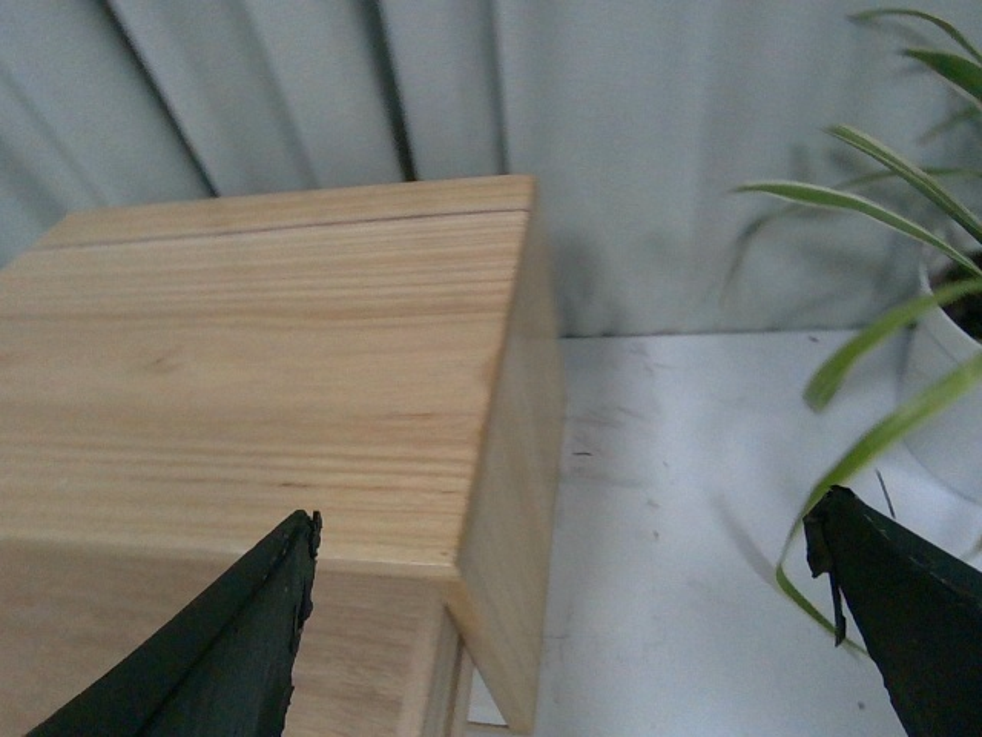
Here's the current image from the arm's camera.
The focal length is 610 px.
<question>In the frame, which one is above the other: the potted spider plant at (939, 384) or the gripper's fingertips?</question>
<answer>The potted spider plant at (939, 384)</answer>
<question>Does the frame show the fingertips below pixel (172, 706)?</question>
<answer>No</answer>
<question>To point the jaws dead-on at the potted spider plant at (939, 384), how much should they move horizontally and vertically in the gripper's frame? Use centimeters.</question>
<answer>Right 22.8 centimeters and down 9.4 centimeters</answer>
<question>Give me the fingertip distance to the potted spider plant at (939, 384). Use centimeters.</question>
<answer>31.7 centimeters</answer>
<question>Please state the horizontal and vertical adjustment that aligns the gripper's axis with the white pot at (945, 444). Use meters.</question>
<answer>Right 0.290 meters and down 0.169 meters</answer>
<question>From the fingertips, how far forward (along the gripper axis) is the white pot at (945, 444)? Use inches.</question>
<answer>9.8 inches</answer>
